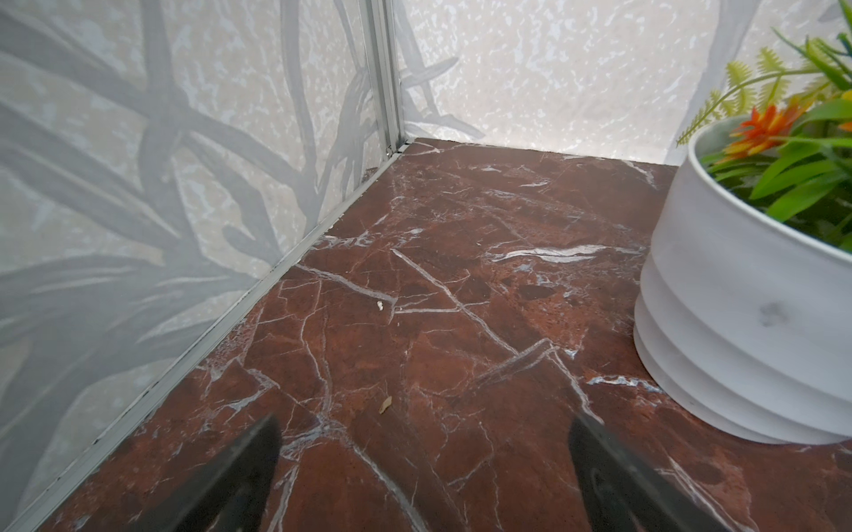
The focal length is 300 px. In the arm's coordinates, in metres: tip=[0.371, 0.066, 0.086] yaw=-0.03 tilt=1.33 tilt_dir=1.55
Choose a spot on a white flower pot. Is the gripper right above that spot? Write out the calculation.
White flower pot: pixel (743, 327)
Where the gripper would land: (434, 499)
Offset right in the image ≈ 0.120 m
Offset up in the image ≈ 0.030 m
Image right, in the arm's axes = (cos(yaw), sin(yaw)) = (cos(-0.03), sin(-0.03)) = (1.000, -0.030)
Image up, in the arm's axes = (-sin(yaw), cos(yaw)) = (0.030, 1.000)
Move = offset right · image right + offset up · image up = 0.120 · (1.000, -0.030) + 0.030 · (0.030, 1.000) = (0.121, 0.026) m
Goal = tip + move = (0.371, 0.066) + (0.121, 0.026) = (0.492, 0.092) m
Distance to move = √(0.121² + 0.026²) = 0.124 m
Lined up (within 0.02 m)? 0.124 ≥ 0.02, so no
